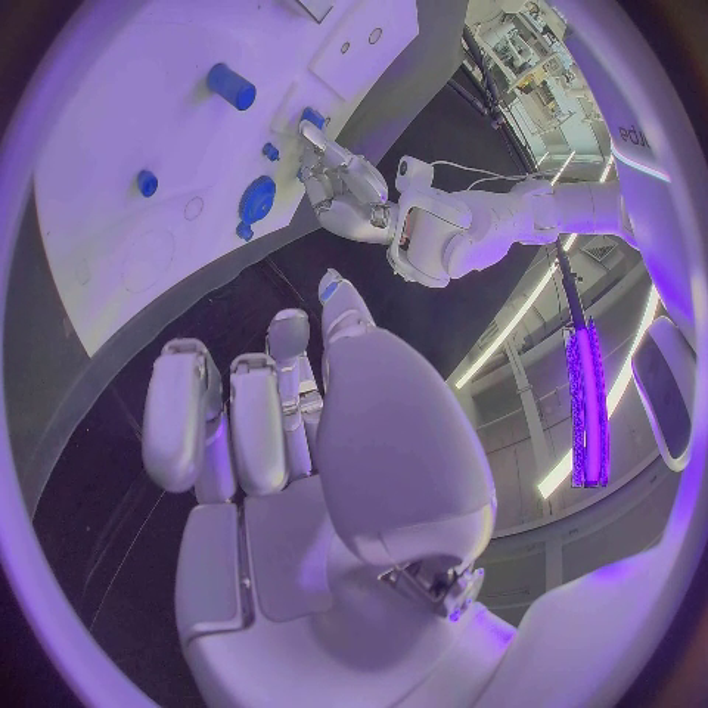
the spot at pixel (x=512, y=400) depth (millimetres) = 2152
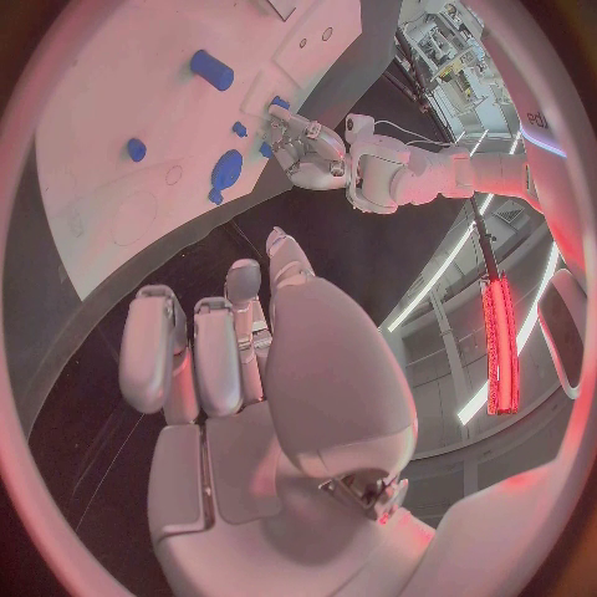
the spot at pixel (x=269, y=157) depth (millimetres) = 280
